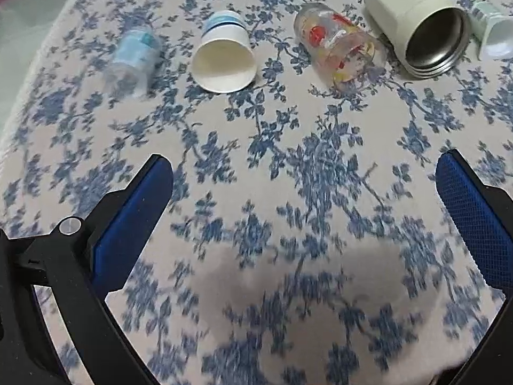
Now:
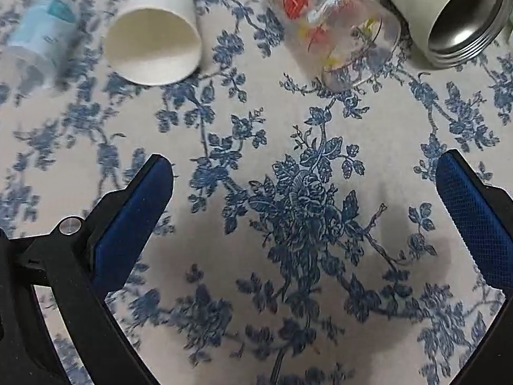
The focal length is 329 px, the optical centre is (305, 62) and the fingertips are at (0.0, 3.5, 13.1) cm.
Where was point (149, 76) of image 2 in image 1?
[220, 86]
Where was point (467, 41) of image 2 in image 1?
[441, 60]
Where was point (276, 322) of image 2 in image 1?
[301, 235]
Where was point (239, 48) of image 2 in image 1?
[281, 69]
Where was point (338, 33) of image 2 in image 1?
[342, 54]
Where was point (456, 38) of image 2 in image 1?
[433, 58]
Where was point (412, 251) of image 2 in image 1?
[394, 193]
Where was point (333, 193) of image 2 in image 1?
[342, 155]
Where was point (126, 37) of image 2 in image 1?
[204, 60]
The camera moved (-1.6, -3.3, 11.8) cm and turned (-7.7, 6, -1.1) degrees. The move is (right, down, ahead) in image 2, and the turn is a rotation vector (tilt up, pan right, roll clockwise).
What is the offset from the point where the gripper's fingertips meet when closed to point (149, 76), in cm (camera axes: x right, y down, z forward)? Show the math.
Match in image 1: (220, 86)
Lens distortion: noticeable, but triangulation still works here
Without the rotation = (220, 86) rotated by (7.7, -6, 1.1) degrees = (182, 40)
Parallax in y = 40 - 76 = -36 px
Pixels from centre = 40 - 62 = -22 px
Depth = (focal length * move down - pixels from centre * move ahead) / parallax = (329 * (-3.3) - (-22) * 11.8) / (-36) = (-1085.7 - (-259.6)) / (-36) = -826.1 / (-36) = 22.9 cm
Right of the camera: about -11.9 cm
Down from the camera: about 1.0 cm
Offset = (right, down, depth) - fingertips = (-11.9, 1.0, 22.9) - (0.0, 3.5, 13.1) = (-11.9, -2.5, 9.8) cm
Would closing now pinch that exact spot? no
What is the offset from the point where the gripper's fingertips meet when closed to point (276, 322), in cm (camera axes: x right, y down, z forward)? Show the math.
Match in image 1: (301, 235)
Lens distortion: too large to triangulate
Depth by eye: about 13.5 cm
Right of the camera: about -1.5 cm
Down from the camera: about 13.9 cm
Offset = (right, down, depth) - fingertips = (-1.5, 13.9, 13.5) - (0.0, 3.5, 13.1) = (-1.5, 10.4, 0.4) cm
Would closing now pinch that exact spot? no
